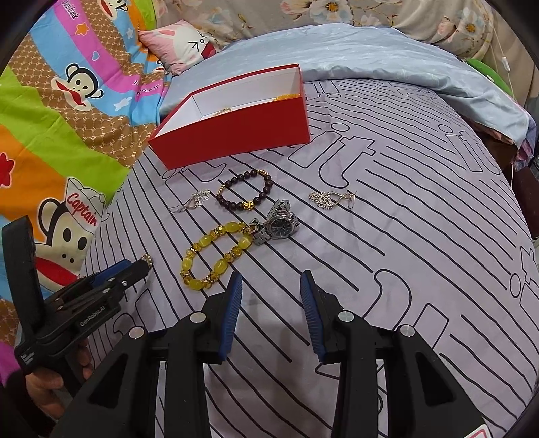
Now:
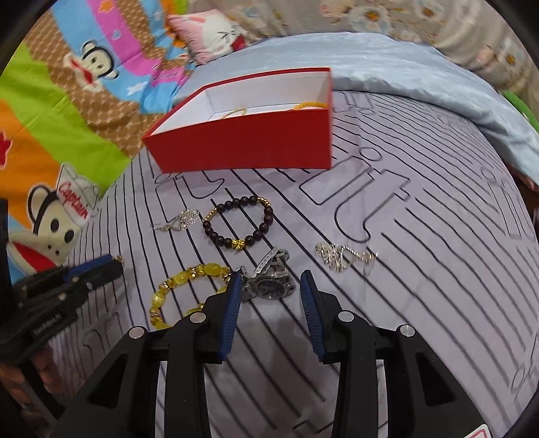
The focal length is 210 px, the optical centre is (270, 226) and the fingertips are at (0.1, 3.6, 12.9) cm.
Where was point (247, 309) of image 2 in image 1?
[264, 249]
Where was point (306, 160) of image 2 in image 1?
[290, 139]
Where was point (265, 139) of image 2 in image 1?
[255, 126]
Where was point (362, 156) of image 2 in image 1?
[334, 129]
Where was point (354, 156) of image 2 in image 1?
[327, 130]
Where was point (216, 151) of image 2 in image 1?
[216, 142]
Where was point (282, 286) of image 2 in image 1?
[290, 223]
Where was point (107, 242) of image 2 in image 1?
[125, 236]
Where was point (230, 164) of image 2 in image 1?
[228, 152]
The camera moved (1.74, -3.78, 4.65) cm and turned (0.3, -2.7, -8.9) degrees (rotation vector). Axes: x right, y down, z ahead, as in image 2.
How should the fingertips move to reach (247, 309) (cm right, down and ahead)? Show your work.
Same point in image 1: (264, 249)
Lens distortion: too large to triangulate
Depth ≈ 14.0 cm
Right of the camera ≈ -1.7 cm
Down from the camera ≈ 5.9 cm
From the fingertips = (right, down, depth) - fingertips = (-1.7, 5.9, 14.0) - (0.1, 3.6, 12.9) = (-1.8, 2.3, 1.1) cm
Would closing now pinch that exact spot? no
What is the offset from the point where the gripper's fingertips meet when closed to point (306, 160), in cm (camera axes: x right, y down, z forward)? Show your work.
Same point in image 1: (290, 139)
Lens distortion: too large to triangulate
Depth ≈ 19.5 cm
Right of the camera ≈ 3.5 cm
Down from the camera ≈ -6.5 cm
From the fingertips = (right, down, depth) - fingertips = (3.5, -6.5, 19.5) - (0.1, 3.6, 12.9) = (3.4, -10.1, 6.6) cm
Would closing now pinch that exact spot? no
